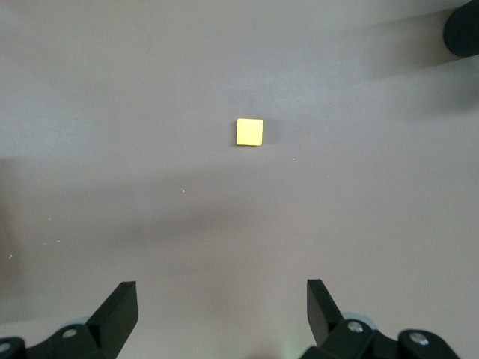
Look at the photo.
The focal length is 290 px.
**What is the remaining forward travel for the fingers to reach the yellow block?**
0.422 metres.

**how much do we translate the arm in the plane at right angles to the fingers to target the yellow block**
Right by 0.030 metres, up by 0.113 metres.

